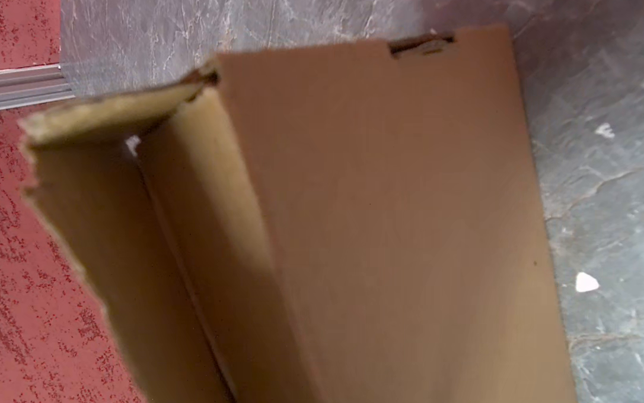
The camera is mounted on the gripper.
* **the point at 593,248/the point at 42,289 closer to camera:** point at 593,248
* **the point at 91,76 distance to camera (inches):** 20.7
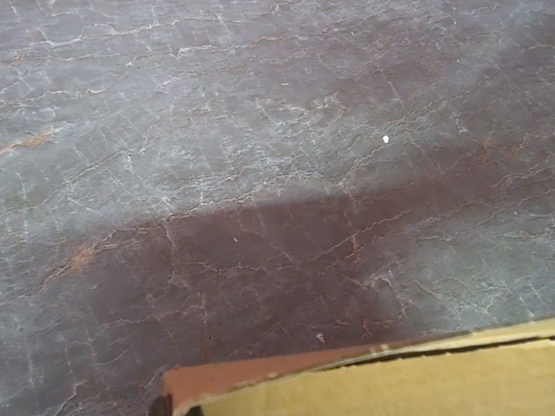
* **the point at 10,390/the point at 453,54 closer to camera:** point at 10,390
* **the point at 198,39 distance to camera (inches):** 14.2
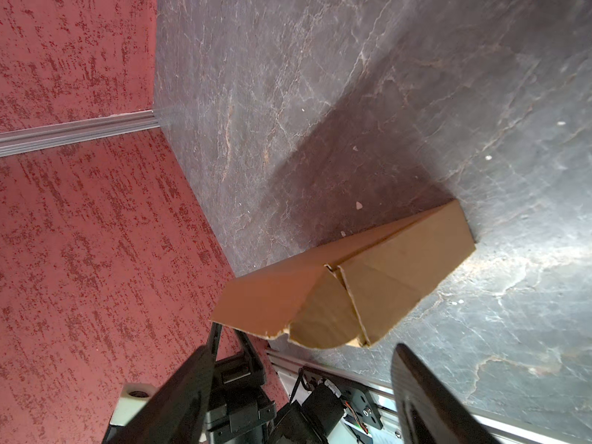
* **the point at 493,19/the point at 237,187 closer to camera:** point at 493,19
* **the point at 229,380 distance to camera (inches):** 10.2
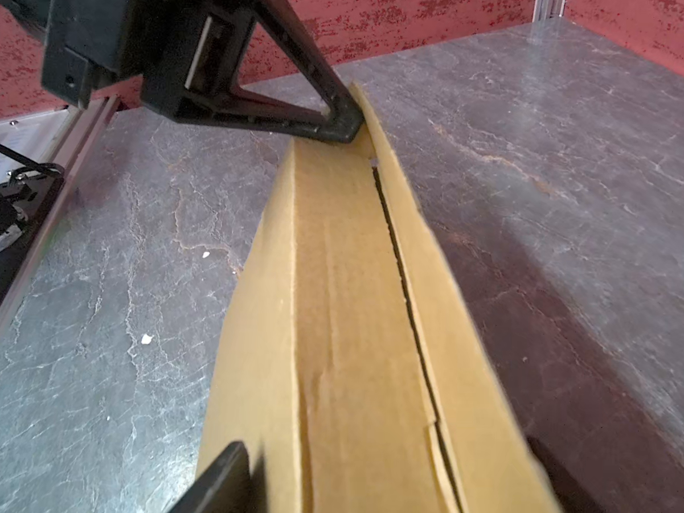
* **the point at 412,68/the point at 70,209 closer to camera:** point at 70,209
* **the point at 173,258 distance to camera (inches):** 13.7
